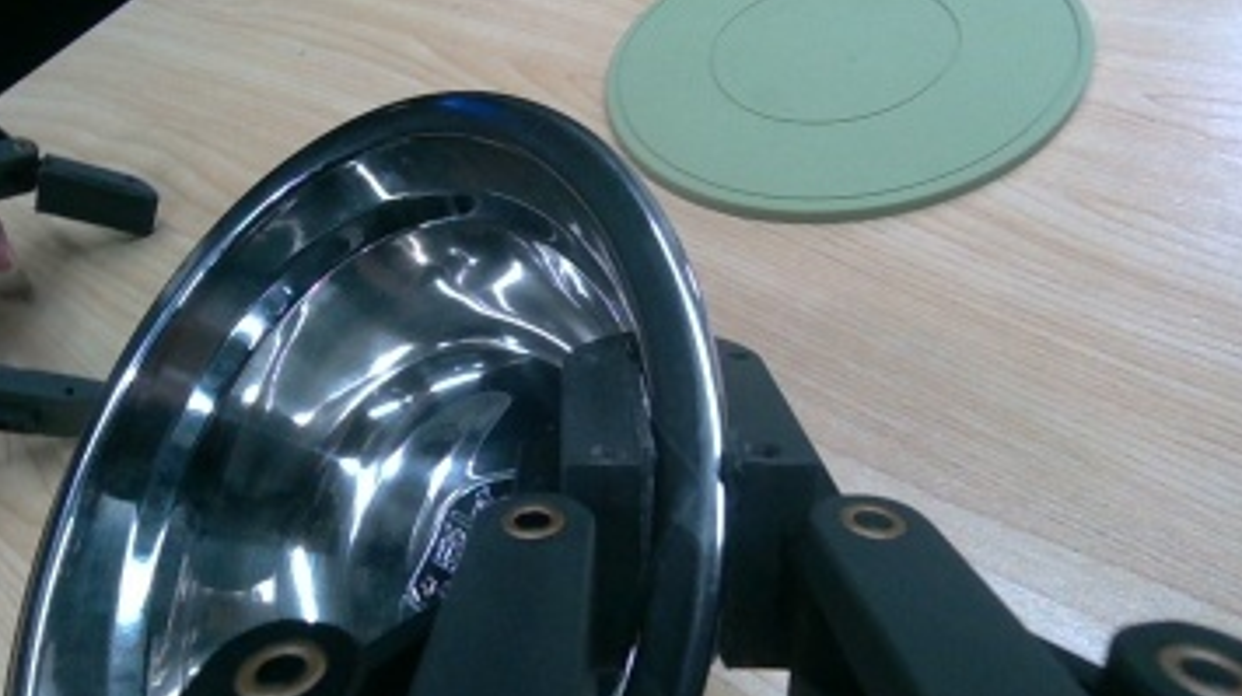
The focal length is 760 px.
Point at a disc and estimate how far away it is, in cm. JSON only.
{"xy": [851, 71], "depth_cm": 25.7}
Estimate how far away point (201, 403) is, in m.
0.170
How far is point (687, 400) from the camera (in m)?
0.084
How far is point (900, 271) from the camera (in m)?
0.211
